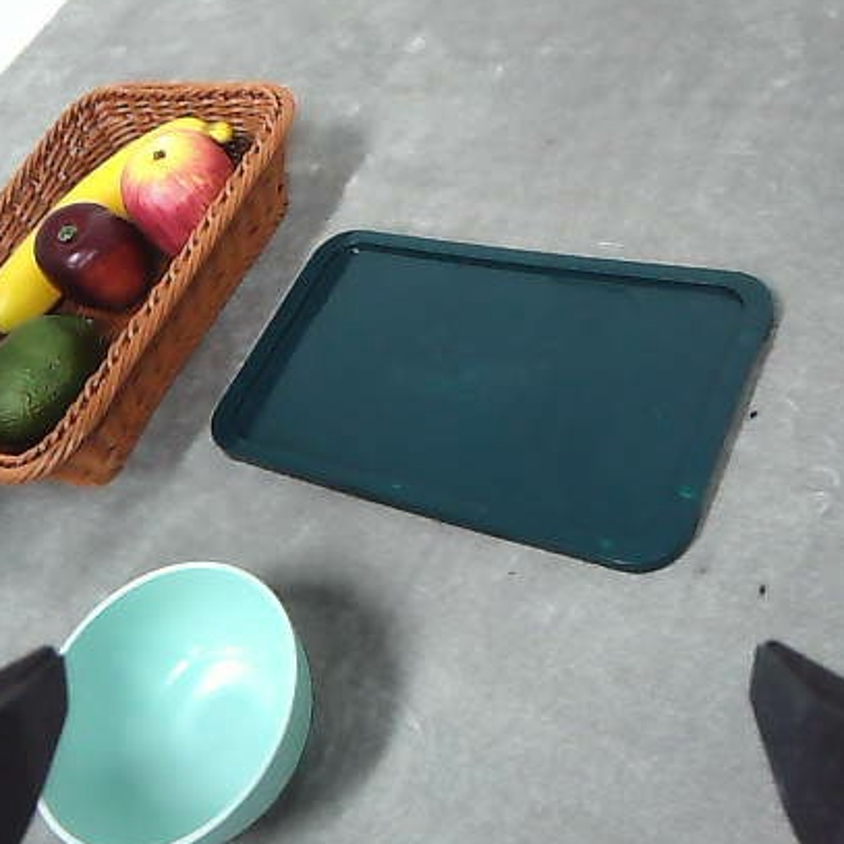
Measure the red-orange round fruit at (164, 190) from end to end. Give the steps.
Actual size: about 6.9 cm
Edge pixels: (138, 226), (207, 132)
Size in pixels = sqrt((207 - 138)^2 + (226 - 132)^2) = 117 px
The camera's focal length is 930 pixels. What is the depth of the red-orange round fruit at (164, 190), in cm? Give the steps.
Depth = focal length * actual size / size in pixels = 930 * 6.9 / 117 = 54.8 cm
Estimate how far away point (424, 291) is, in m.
0.523
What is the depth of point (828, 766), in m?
0.103
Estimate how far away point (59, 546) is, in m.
0.514
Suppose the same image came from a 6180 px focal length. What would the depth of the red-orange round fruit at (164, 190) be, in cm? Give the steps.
Depth = focal length * actual size / size in pixels = 6180 * 6.9 / 117 = 364.5 cm
